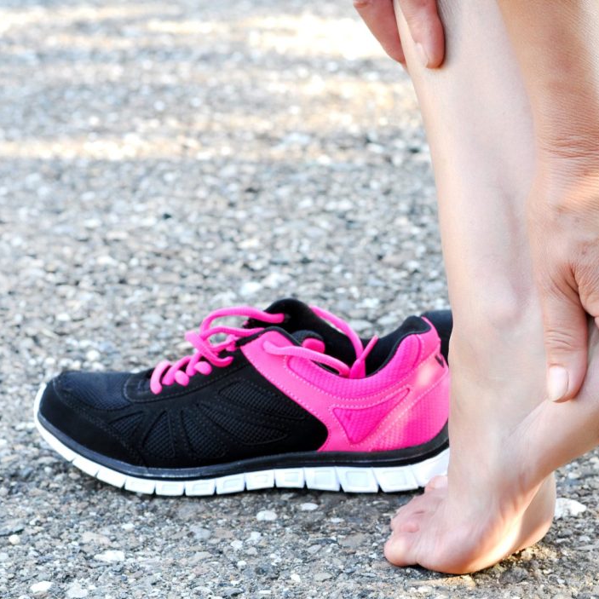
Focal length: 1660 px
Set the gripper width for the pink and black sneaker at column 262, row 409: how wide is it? 10.8cm
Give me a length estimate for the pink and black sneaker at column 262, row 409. 25.2cm
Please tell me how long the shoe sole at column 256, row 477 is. 24.8cm
